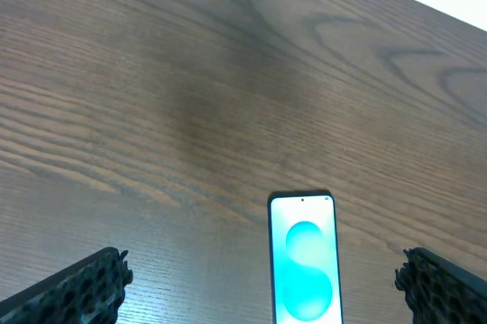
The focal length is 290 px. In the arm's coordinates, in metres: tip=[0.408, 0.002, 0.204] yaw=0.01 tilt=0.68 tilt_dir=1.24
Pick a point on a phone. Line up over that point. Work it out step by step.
Phone: at (304, 247)
Where the gripper would land: (203, 231)
Error right in the picture: about 0.105 m
Error up in the picture: about -0.016 m
Picture right, in the arm's axes = (cos(yaw), sin(yaw)) = (cos(0.01), sin(0.01)) = (1.000, 0.010)
Picture up, in the arm's axes = (-sin(yaw), cos(yaw)) = (-0.010, 1.000)
Move = error right * picture right + error up * picture up = 0.105 * (1.000, 0.010) + (-0.016) * (-0.010, 1.000) = (0.105, -0.015) m
Target = tip + move = (0.408, 0.002) + (0.105, -0.015) = (0.513, -0.013) m
Distance to move = sqrt(0.105^2 + (-0.015)^2) = 0.106 m
Lined up before the move (within 0.02 m)? 0.106 >= 0.02, so no
